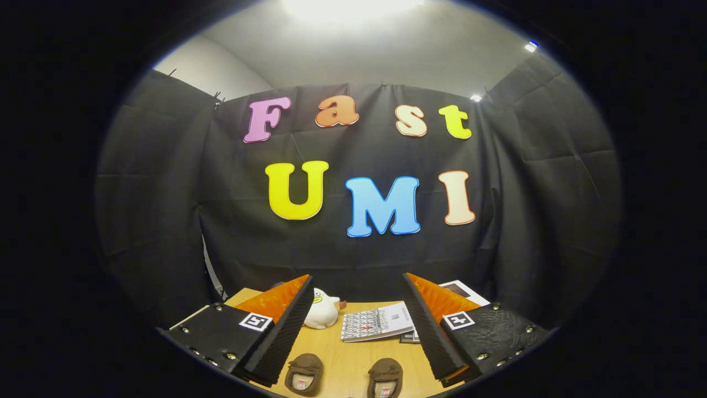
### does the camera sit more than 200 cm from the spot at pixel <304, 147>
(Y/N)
N

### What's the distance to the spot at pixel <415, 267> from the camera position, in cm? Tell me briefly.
Looking through the camera, the spot at pixel <415, 267> is about 78.3 cm away.

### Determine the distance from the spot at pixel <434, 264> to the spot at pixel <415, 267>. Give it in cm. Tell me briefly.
Going straight from the spot at pixel <434, 264> to the spot at pixel <415, 267> covers 9.8 cm.

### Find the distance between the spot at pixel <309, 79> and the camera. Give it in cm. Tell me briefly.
From where the picture was taken, the spot at pixel <309, 79> is about 140.3 cm away.

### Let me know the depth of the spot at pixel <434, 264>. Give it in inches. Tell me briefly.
The z-distance from the camera to the spot at pixel <434, 264> is 30.8 in.

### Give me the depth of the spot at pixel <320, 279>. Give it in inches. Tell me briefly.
Looking through the camera, the spot at pixel <320, 279> is about 31.2 in away.

